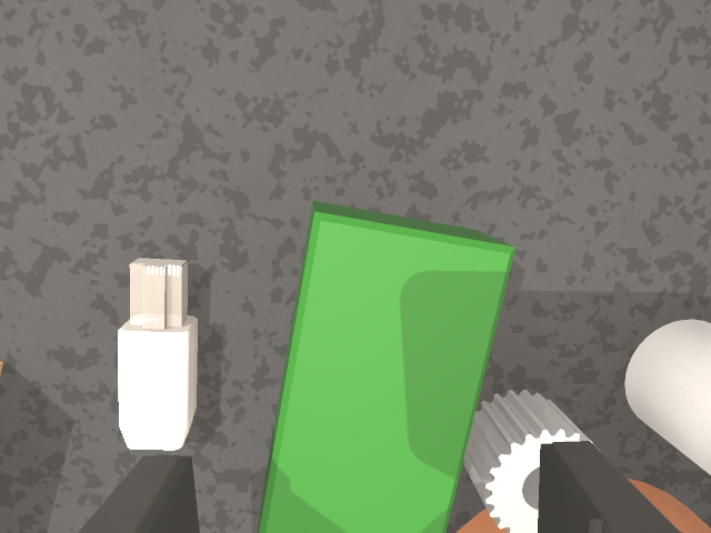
the gear at column 514, row 454 camera depth: 12.9 centimetres
the block at column 381, row 373 depth from viewpoint: 11.5 centimetres
range to the plug at column 158, row 358: 12.4 centimetres
camera-to-spot at column 202, row 522 distance: 15.0 centimetres
nearer item, the spot at column 168, row 1 vs the spot at column 259, row 380: the spot at column 168, row 1
sensor-to-spot at column 212, row 329 distance: 13.9 centimetres
measured distance the plug at column 158, row 358 to the spot at column 390, row 257: 5.9 centimetres
more distant of the spot at column 640, row 193 / the spot at column 390, row 257: the spot at column 640, row 193
